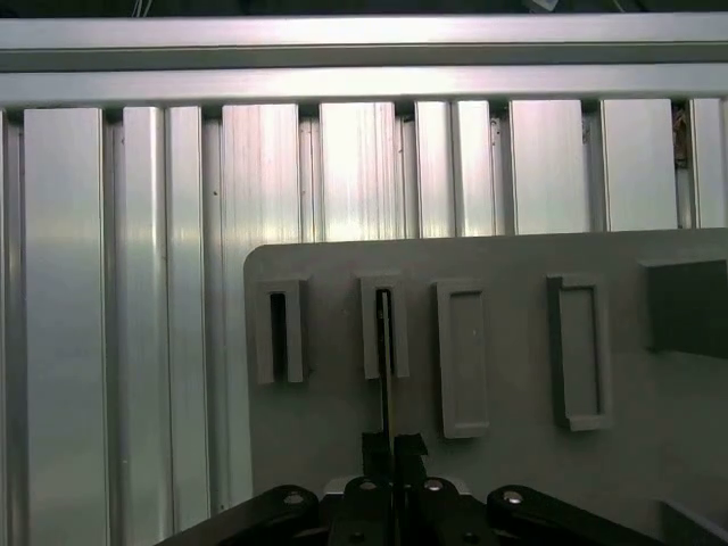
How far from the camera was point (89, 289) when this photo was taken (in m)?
0.180

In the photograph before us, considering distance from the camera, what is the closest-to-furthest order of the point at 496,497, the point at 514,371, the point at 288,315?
the point at 496,497
the point at 288,315
the point at 514,371

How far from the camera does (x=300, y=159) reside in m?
0.188

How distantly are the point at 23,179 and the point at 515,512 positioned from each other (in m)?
0.216

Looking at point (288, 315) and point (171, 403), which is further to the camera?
point (171, 403)

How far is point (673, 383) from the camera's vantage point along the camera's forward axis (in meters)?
0.179

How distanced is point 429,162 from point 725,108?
0.132 meters

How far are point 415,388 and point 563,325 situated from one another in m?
0.061

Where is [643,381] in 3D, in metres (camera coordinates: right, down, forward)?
(0.112, 0.041, 0.178)

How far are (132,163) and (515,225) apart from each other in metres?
0.160

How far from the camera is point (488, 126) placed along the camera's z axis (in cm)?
18.9

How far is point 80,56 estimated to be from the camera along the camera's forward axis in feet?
0.596

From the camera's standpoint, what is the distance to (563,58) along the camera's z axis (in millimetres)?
191

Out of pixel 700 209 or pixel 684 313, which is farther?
pixel 700 209

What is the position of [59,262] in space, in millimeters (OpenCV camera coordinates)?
(-123, -7, 180)

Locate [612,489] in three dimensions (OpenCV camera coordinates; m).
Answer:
(0.098, 0.083, 0.176)

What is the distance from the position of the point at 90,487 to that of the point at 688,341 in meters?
0.234

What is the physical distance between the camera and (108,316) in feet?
0.594

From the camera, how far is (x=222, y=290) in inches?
7.21

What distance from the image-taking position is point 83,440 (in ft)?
0.583

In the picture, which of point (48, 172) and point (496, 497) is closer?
point (496, 497)

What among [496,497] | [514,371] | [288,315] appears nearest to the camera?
[496,497]

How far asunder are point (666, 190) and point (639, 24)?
72 millimetres
